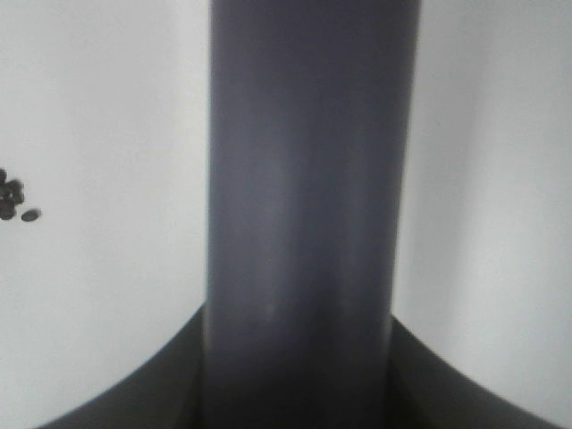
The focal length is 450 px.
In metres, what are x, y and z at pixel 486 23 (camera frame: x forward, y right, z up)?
(0.222, 0.099, 0.086)

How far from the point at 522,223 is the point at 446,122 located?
0.233 feet

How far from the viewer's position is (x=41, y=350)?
0.316 meters

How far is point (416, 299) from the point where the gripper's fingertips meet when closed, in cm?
17.0

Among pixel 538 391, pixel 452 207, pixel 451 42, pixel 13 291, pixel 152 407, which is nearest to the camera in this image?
pixel 152 407

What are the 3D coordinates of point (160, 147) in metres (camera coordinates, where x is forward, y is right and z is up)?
(0.263, -0.074, 0.030)

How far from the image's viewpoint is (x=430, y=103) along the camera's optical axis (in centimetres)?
23.6

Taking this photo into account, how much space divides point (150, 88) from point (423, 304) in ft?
0.664

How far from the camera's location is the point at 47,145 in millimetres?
271

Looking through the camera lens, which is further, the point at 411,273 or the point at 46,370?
the point at 46,370

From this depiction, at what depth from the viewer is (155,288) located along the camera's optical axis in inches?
11.42

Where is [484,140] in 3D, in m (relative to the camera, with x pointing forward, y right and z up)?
(0.238, 0.105, 0.031)

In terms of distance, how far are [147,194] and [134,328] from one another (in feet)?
0.314

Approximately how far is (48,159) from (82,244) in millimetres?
57

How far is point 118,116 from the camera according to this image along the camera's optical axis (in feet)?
0.855

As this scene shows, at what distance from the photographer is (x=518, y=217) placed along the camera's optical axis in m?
0.247

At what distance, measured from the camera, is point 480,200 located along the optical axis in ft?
0.810

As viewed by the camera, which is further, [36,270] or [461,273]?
[36,270]

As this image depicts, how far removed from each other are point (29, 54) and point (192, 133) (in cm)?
10.2

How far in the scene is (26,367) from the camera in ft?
1.058

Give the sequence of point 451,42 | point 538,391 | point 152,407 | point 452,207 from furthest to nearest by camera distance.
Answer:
point 538,391, point 452,207, point 451,42, point 152,407

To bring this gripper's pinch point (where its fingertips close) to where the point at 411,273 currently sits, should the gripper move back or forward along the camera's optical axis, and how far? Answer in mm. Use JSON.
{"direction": "forward", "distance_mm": 144}

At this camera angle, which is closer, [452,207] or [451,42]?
[451,42]

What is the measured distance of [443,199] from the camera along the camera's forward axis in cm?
24.9

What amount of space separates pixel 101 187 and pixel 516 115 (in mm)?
238

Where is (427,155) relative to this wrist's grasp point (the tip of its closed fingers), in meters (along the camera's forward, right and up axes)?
(0.123, 0.077, 0.055)

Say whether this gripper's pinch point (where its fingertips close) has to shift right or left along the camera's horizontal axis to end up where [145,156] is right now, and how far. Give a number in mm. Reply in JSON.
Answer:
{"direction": "left", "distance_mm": 84}
